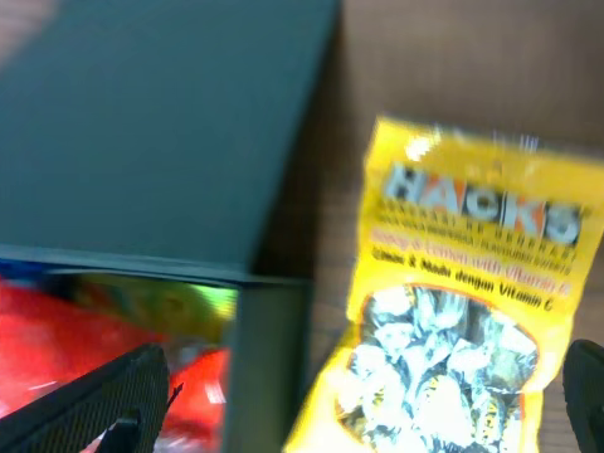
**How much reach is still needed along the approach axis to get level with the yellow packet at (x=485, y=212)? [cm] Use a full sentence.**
To be level with the yellow packet at (x=485, y=212), the gripper must still advance 9.1 cm.

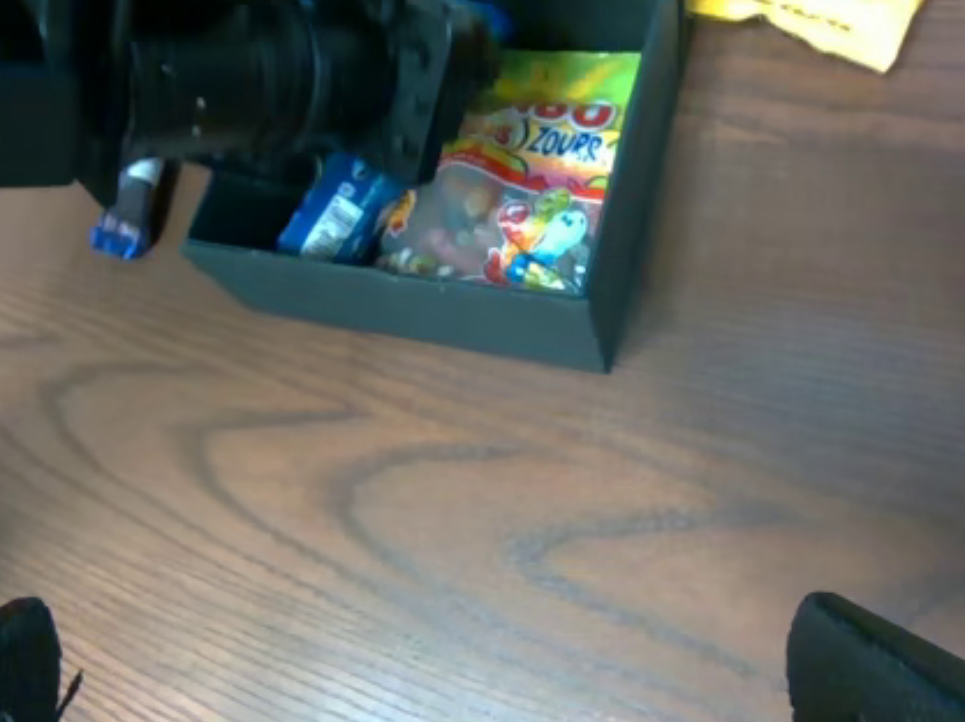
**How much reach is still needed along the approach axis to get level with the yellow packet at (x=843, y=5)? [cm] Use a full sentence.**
To be level with the yellow packet at (x=843, y=5), the gripper must still advance 32.4 cm.

